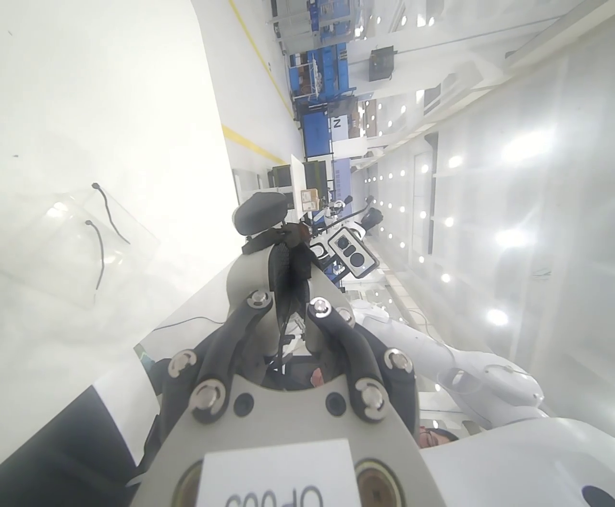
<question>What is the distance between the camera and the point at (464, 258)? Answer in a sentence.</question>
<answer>The distance between the lens and the point at (464, 258) is 4.378 m.</answer>
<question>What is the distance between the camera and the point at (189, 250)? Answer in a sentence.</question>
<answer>The distance between the lens and the point at (189, 250) is 0.408 m.</answer>
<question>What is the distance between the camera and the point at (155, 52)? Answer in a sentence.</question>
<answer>The distance between the lens and the point at (155, 52) is 0.357 m.</answer>
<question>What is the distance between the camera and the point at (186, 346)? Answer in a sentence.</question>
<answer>The distance between the lens and the point at (186, 346) is 1.302 m.</answer>
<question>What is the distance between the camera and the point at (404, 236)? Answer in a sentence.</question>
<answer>The distance between the lens and the point at (404, 236) is 6.338 m.</answer>
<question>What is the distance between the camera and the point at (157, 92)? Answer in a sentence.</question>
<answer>The distance between the lens and the point at (157, 92) is 0.357 m.</answer>
